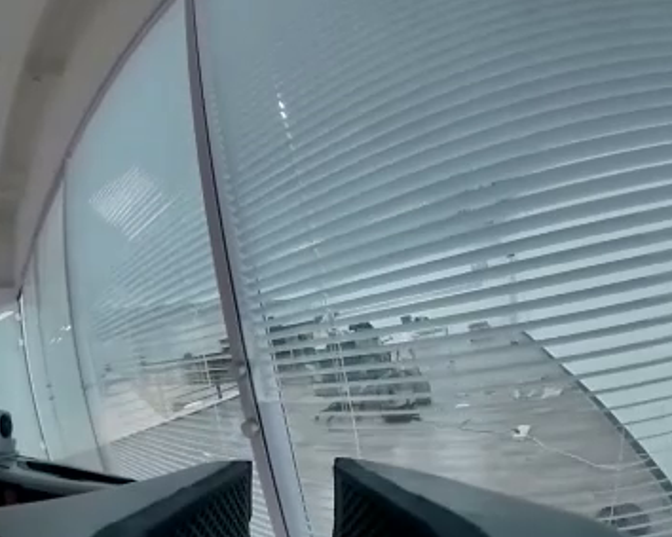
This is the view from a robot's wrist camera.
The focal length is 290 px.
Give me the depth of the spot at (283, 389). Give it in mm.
It's 437 mm away.
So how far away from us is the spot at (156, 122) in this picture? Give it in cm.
About 66.3 cm.
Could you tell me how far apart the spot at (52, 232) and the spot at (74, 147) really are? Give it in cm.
Approximately 54.6 cm.
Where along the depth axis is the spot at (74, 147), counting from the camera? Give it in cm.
It's about 107.4 cm away.
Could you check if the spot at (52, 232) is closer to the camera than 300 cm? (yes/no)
Yes
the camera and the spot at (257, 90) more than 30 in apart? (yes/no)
No
